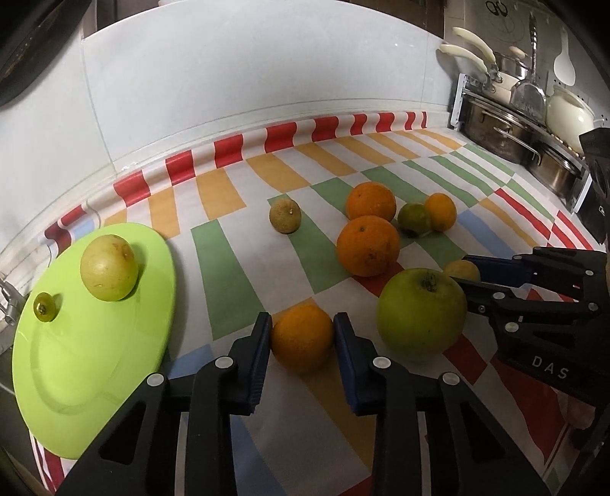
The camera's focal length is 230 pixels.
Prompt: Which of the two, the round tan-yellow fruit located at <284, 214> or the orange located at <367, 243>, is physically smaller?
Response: the round tan-yellow fruit

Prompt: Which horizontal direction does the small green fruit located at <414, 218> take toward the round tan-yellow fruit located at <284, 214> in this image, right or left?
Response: left

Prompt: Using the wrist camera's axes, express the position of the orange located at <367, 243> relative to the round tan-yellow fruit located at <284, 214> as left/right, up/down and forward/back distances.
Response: right by 5.2 cm, down by 2.5 cm and back by 3.9 cm

